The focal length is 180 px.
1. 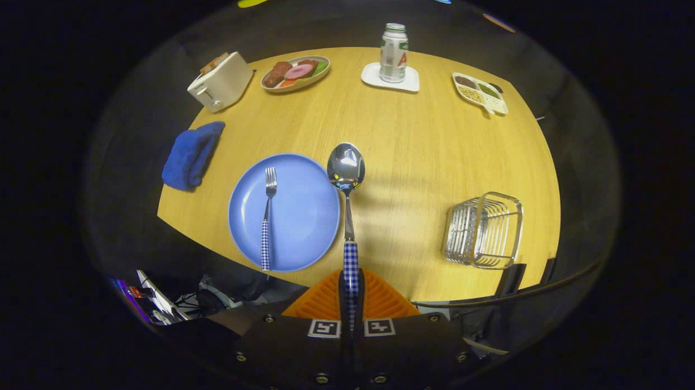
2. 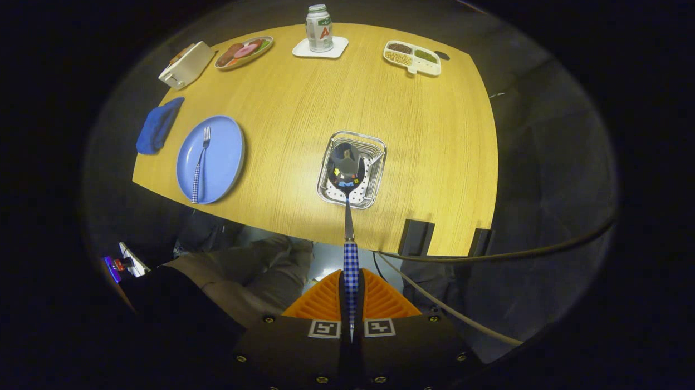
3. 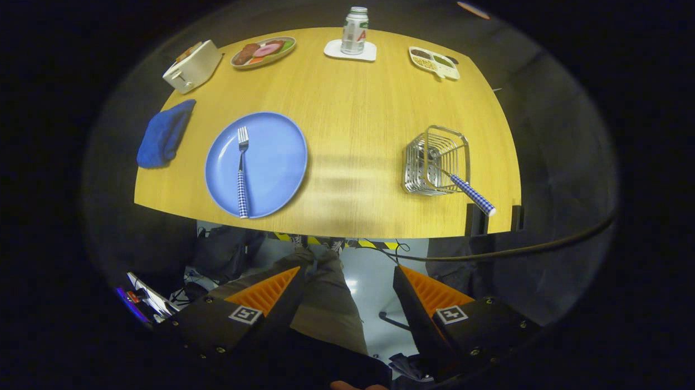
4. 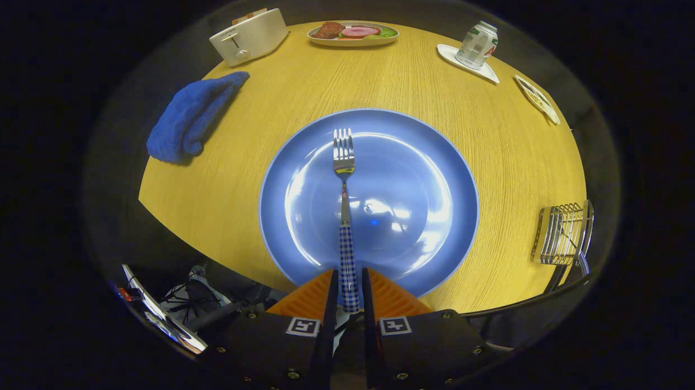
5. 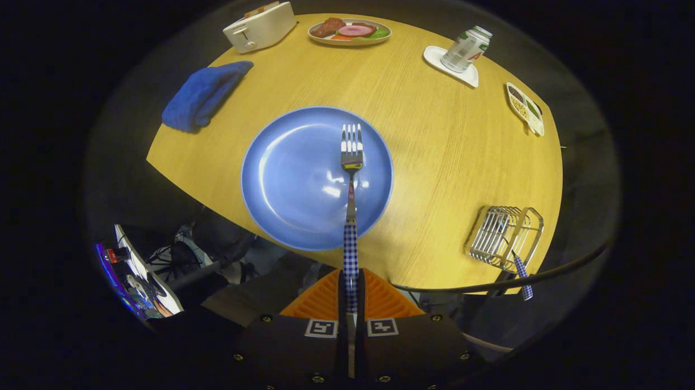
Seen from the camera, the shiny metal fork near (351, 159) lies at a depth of 200 millimetres.
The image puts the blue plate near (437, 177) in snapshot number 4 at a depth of 175 millimetres.
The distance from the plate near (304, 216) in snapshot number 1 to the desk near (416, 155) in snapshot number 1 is 228 millimetres.
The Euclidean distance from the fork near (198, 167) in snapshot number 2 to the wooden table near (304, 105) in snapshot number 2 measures 287 millimetres.
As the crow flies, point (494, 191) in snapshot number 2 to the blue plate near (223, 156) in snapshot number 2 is 618 millimetres.
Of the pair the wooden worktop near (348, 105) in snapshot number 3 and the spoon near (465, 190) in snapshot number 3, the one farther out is the wooden worktop.
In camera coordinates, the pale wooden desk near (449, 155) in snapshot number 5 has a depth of 260 millimetres.
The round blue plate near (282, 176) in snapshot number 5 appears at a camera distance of 253 millimetres.
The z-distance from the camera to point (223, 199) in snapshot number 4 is 200 millimetres.
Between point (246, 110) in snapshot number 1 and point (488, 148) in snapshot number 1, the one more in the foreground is point (488, 148) in snapshot number 1.
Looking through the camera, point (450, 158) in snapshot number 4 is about 164 millimetres away.
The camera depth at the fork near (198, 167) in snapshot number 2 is 307 millimetres.
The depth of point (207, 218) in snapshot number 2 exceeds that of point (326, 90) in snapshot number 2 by 440 millimetres.
